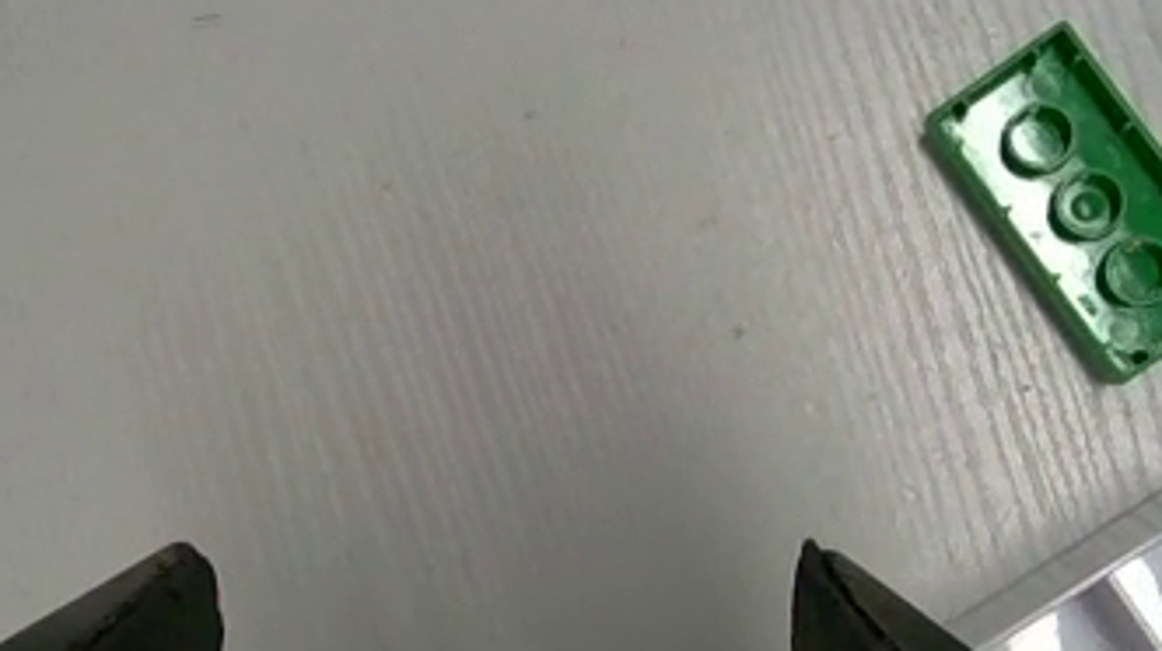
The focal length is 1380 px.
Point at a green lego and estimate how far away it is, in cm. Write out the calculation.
Pixel: (1044, 145)
Opposite edges: (1020, 259), (1160, 155)
Size in the image = sqrt((1160 - 1020)^2 + (259 - 155)^2) = 174 px
Physical size: about 3.2 cm
Depth = focal length * physical size / size in the image = 1380 * 3.2 / 174 = 25.4 cm
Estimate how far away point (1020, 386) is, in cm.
27.3
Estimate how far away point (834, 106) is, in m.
0.281
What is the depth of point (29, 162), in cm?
31.7
